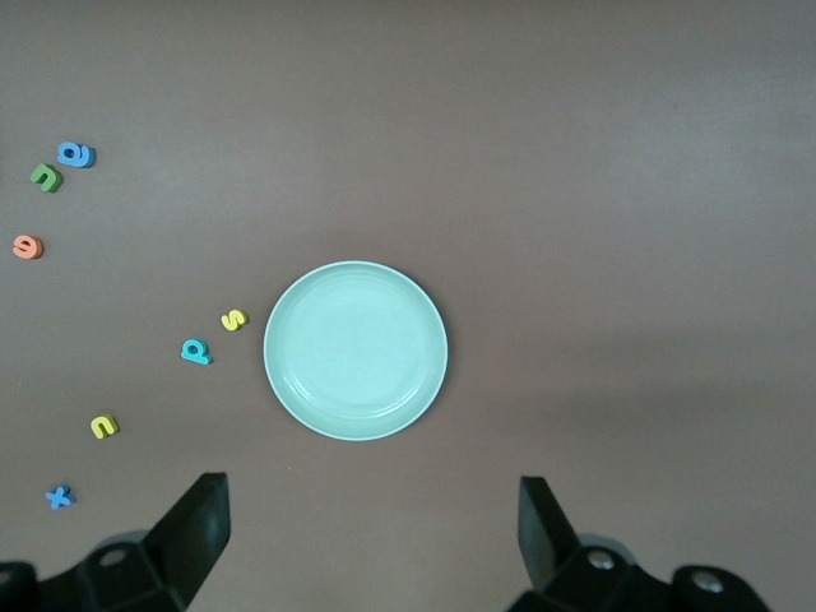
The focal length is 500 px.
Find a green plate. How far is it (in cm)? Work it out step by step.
Location: (356, 351)
Edge pixels: (263, 350), (448, 350)
Size in pixels = 448 - 263 = 185 px
True size: about 20.0 cm
Depth = focal length * true size / size in pixels = 500 * 20.0 / 185 = 54.1 cm
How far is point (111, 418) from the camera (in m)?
0.573
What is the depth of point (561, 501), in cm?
57.9
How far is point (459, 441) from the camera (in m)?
0.571
